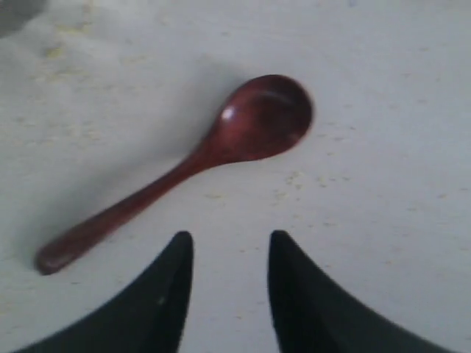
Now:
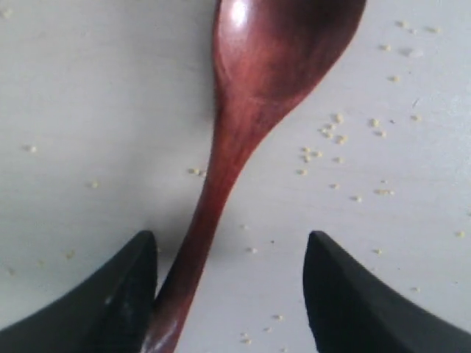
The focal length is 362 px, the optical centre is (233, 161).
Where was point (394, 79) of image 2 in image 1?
[335, 156]
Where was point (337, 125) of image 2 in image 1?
[296, 178]
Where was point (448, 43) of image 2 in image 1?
[370, 138]
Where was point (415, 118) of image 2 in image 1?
[349, 182]
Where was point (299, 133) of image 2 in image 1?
[275, 182]
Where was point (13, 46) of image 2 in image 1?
[124, 120]
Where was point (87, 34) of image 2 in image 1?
[162, 118]
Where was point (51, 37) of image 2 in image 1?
[144, 118]
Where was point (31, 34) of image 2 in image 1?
[134, 115]
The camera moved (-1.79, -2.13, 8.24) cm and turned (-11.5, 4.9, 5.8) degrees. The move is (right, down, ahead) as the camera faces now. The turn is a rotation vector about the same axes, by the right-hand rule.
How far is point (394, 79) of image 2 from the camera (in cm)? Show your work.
Same point in image 1: (335, 156)
Lens distortion: small
Without the rotation = (335, 156) rotated by (11.5, -4.9, -5.8) degrees = (300, 74)
Disparity in x = 300 - 394 = -94 px
Pixels from centre = 300 - 233 = 67 px
Depth = (focal length * move right - pixels from centre * move ahead) / disparity = (362 * (-1.79) - 67 * 8.24) / (-94) = (-647.98 - 552.08) / (-94) = -1200.06 / (-94) = 12.8 cm
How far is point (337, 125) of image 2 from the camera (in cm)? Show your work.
Same point in image 1: (296, 178)
Lens distortion: small
Without the rotation = (296, 178) rotated by (11.5, -4.9, -5.8) degrees = (263, 100)
Disparity in x = 263 - 337 = -74 px
Pixels from centre = 263 - 233 = 30 px
Depth = (focal length * move right - pixels from centre * move ahead) / disparity = (362 * (-1.79) - 30 * 8.24) / (-74) = (-647.98 - 247.2) / (-74) = -895.18 / (-74) = 12.1 cm
